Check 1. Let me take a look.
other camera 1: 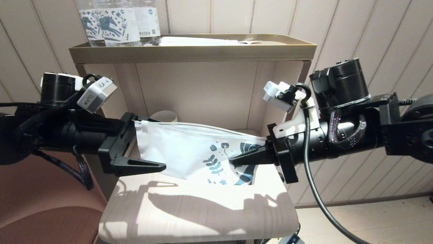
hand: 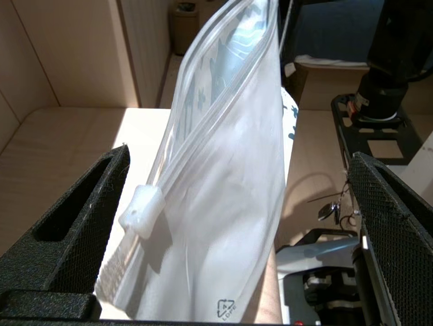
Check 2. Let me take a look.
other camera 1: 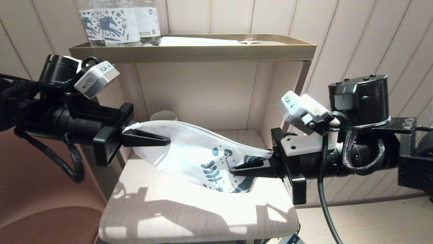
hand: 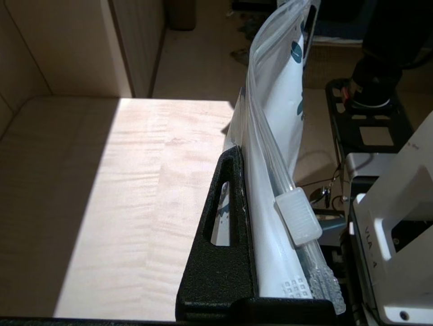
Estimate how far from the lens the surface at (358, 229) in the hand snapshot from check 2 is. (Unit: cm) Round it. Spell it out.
Forty-nine centimetres
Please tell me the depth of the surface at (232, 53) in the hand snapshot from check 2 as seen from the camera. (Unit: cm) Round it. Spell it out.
One hundred eighty-five centimetres
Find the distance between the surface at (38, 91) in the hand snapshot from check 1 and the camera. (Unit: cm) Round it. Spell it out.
Forty-four centimetres
